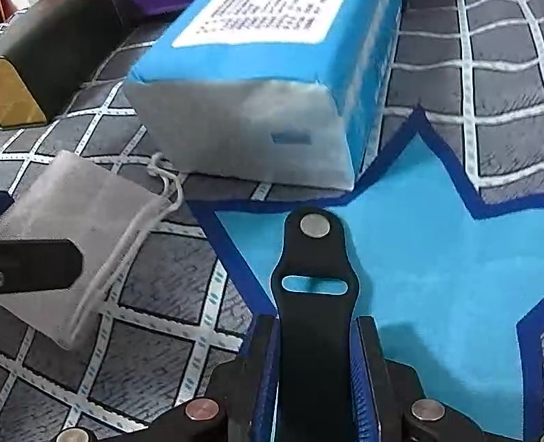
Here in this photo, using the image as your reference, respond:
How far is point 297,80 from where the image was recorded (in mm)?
131

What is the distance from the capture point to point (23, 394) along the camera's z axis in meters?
0.147

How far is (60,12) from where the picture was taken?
25.5 centimetres

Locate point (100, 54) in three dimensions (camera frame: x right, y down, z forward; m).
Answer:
(-0.138, -0.131, 0.299)

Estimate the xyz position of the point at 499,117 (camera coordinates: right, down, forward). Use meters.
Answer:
(0.101, -0.047, 0.167)

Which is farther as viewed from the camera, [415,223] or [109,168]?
[109,168]

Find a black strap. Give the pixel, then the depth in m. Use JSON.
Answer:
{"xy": [315, 303], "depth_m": 0.129}

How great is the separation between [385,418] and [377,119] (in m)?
0.142

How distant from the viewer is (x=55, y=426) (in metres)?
0.135

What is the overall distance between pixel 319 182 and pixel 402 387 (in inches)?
3.88

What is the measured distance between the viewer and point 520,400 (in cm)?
9.8

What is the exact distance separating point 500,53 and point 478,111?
0.050 m

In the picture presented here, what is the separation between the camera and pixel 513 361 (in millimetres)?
105

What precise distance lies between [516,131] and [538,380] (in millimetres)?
107

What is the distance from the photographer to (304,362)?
118mm

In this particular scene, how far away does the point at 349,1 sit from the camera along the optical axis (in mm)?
153

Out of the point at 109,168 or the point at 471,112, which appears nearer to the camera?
the point at 471,112
